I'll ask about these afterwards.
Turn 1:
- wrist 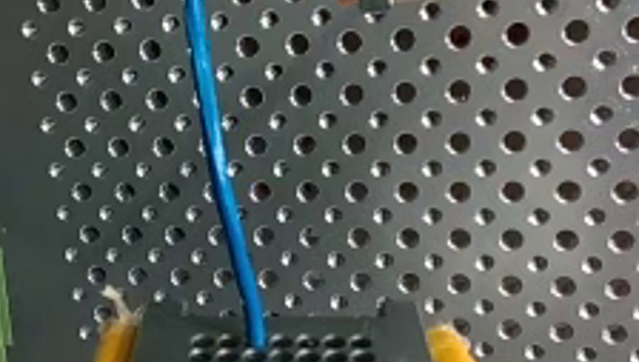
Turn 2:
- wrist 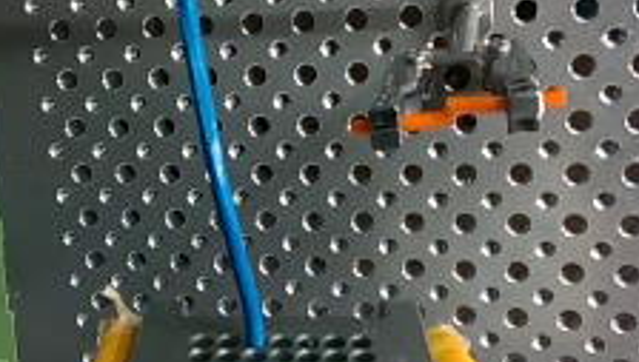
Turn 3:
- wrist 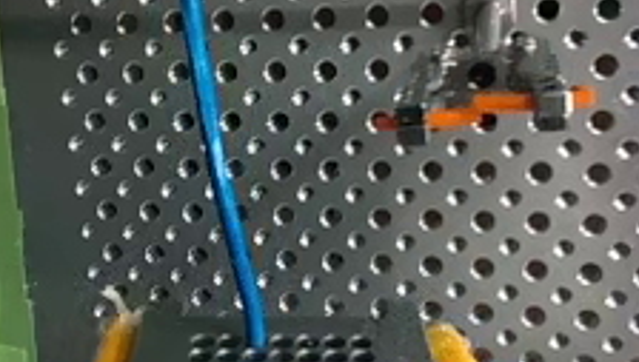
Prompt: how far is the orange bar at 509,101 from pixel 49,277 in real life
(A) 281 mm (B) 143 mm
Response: (A) 281 mm

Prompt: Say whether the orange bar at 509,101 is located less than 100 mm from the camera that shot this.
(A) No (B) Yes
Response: (A) No

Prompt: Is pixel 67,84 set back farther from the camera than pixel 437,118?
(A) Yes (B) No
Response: (A) Yes

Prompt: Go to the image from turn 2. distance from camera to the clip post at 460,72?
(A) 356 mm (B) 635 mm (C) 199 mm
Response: (C) 199 mm

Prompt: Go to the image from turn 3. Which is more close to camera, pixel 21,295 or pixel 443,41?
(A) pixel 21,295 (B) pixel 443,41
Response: (B) pixel 443,41

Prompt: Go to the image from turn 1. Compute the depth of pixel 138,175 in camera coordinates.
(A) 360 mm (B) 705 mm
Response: (A) 360 mm

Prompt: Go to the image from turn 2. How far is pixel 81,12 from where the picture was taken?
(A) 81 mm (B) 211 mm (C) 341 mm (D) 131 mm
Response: (C) 341 mm

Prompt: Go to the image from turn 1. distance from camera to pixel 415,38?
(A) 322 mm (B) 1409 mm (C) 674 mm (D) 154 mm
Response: (A) 322 mm

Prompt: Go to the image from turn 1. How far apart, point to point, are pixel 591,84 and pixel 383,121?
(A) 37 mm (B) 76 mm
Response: (B) 76 mm

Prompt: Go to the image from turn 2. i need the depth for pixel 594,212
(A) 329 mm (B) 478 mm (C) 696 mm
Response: (A) 329 mm

